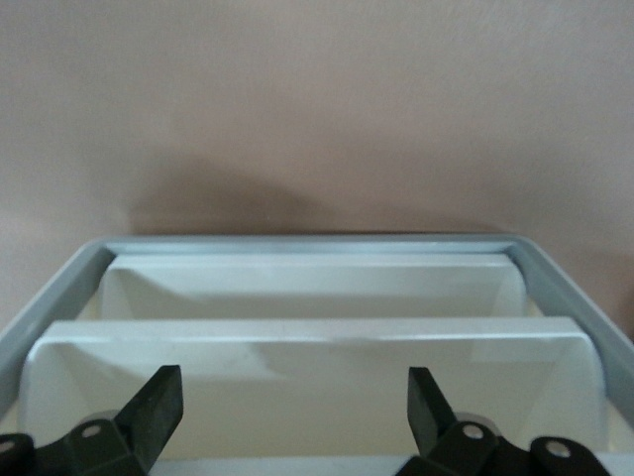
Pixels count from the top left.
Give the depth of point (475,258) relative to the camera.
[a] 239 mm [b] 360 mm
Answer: [a]
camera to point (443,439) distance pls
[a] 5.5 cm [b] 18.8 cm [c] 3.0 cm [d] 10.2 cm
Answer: [d]
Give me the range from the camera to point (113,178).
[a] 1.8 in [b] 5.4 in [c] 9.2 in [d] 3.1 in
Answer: [c]
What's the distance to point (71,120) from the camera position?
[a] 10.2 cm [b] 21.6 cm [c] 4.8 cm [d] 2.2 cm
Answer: [b]
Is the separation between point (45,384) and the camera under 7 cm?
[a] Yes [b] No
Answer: [b]
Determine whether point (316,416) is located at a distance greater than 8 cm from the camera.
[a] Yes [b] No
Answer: [a]
